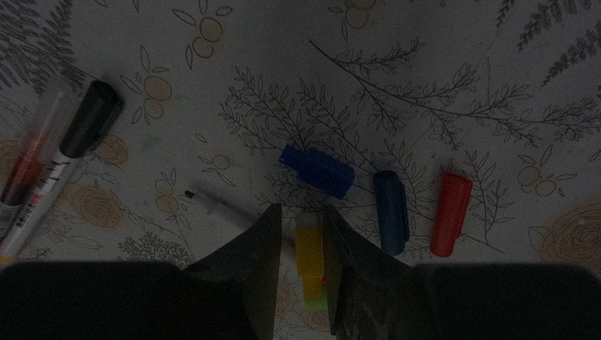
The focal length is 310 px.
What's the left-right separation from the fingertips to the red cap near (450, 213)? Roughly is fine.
Roughly 7 cm to the right.
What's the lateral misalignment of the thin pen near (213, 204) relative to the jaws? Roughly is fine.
Maybe 5 cm to the left.
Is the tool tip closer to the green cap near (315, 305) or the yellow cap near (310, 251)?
The yellow cap — that one's closer.
